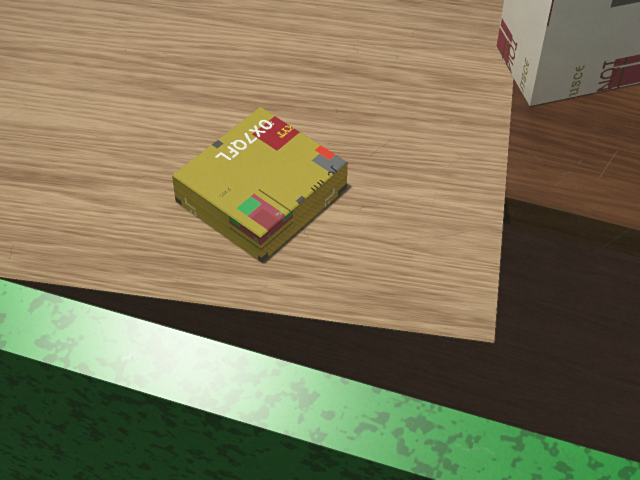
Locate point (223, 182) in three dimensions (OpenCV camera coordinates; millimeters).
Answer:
(-59, -35, 706)

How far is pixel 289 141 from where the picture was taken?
72.8 centimetres

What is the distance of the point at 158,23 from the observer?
0.837m

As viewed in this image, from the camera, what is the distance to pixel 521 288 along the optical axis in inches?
59.43

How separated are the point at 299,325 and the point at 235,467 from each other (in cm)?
116.7

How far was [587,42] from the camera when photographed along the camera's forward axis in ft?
2.471

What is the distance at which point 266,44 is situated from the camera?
2.701 ft

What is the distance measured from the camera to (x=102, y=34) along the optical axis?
0.828 meters

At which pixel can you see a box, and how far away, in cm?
[260,183], 70.5 cm

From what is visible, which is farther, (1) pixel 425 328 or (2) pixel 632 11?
(2) pixel 632 11

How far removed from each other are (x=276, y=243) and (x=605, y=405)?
0.818m

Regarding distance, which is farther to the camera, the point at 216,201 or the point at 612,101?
the point at 612,101

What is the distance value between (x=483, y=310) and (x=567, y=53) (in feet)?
0.633

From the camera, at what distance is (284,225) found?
27.40 inches

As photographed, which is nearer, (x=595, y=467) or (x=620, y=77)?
(x=595, y=467)

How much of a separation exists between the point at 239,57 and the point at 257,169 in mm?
134

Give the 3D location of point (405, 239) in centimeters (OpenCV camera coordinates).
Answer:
(5.3, 0.0, 71.2)

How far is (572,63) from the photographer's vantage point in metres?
0.765
